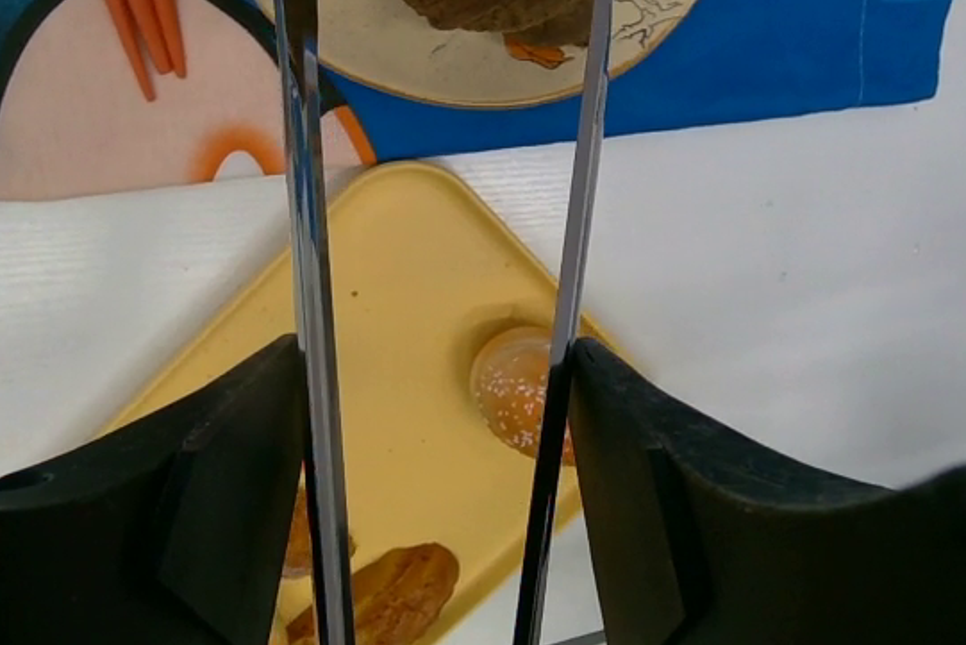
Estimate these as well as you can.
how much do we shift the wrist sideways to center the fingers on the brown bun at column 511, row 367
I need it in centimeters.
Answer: 2.5 centimeters to the right
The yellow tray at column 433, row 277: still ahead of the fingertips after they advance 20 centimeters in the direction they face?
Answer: No
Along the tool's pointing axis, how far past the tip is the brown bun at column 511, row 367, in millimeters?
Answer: 76 millimeters
